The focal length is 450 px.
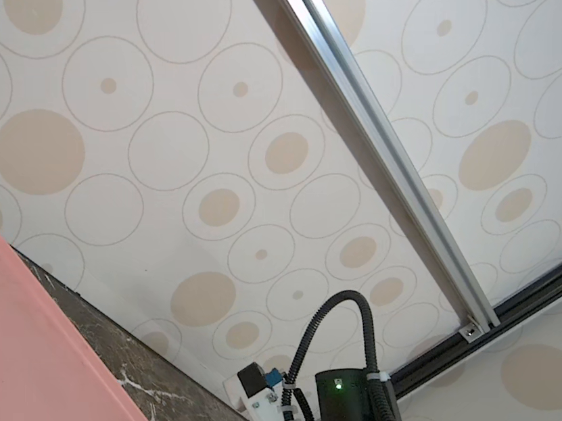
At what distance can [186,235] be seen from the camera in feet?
2.062

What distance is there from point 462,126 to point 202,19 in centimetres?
39.5

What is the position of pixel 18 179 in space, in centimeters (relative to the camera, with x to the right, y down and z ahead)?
(-31.2, -3.5, 48.1)

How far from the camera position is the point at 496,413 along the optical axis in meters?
0.897

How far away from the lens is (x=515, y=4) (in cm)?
63.8

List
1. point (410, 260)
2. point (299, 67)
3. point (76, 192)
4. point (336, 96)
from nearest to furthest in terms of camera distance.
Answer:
1. point (76, 192)
2. point (299, 67)
3. point (336, 96)
4. point (410, 260)

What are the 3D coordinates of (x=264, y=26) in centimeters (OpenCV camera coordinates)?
(-2.3, -19.4, 52.2)

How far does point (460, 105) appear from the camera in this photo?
0.688m

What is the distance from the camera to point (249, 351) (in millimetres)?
804

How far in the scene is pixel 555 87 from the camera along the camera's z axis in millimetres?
735

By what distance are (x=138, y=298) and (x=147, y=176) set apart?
192 mm

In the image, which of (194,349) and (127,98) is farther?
(194,349)

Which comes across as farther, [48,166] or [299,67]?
[299,67]

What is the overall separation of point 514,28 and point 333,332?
0.491 metres

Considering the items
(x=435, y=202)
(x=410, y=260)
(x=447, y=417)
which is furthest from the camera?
(x=447, y=417)

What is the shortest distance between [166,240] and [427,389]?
0.597m

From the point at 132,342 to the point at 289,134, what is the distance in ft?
1.124

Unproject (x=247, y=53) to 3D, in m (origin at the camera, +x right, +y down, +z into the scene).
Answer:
(-0.043, -0.170, 0.530)

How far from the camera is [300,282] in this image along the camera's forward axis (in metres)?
0.762

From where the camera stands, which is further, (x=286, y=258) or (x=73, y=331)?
(x=286, y=258)

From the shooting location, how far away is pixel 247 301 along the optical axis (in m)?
0.741

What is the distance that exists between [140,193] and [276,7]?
0.261 m

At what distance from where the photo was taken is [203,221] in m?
0.628
